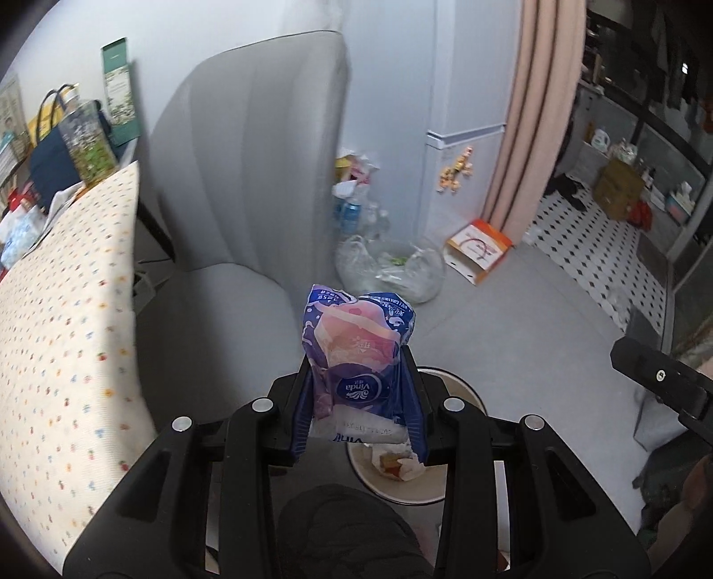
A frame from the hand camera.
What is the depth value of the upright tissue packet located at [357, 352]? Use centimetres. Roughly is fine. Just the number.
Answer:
11
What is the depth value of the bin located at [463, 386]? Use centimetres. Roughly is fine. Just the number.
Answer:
43
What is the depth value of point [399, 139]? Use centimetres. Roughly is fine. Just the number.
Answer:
80
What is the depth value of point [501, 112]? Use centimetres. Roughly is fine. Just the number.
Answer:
76
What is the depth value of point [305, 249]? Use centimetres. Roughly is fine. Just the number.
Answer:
33
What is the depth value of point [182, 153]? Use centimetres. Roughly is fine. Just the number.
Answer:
42
